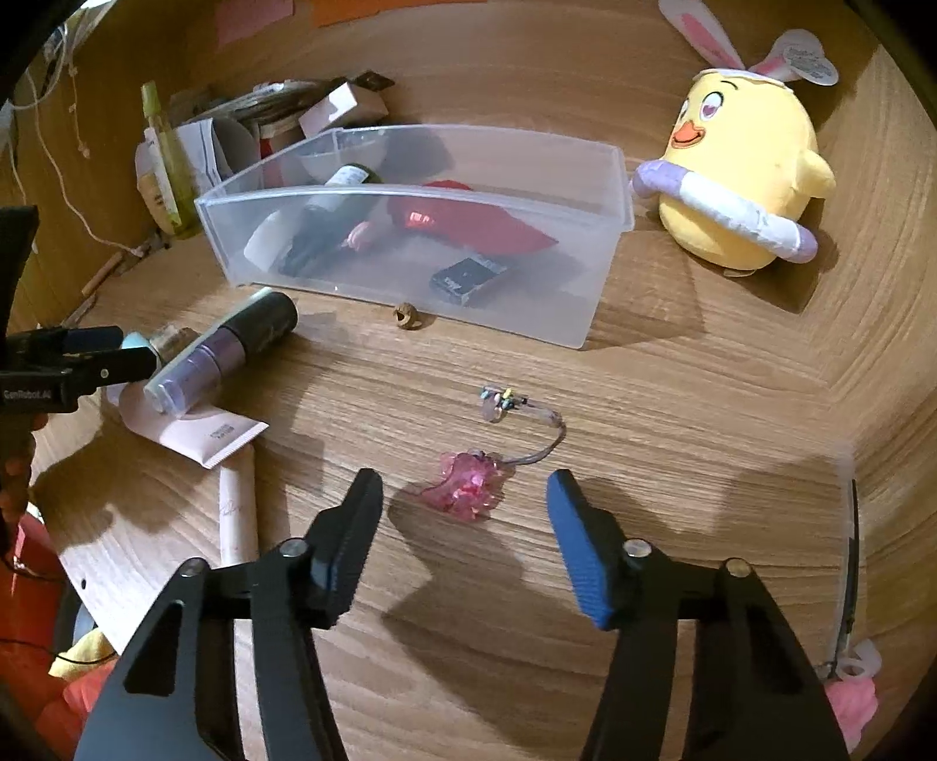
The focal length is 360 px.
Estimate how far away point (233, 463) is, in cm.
12.2
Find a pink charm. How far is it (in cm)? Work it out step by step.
Position in the image: (467, 495)
Edge pixels: (449, 514), (484, 453)
Size in the image = √((484 − 449)² + (514 − 453)²) = 70 px
Physical size ≈ 2.7 cm
Depth = focal length × physical size / size in the image = 360 × 2.7 / 70 = 13.9 cm
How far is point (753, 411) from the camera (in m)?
0.15
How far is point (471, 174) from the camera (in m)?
0.26
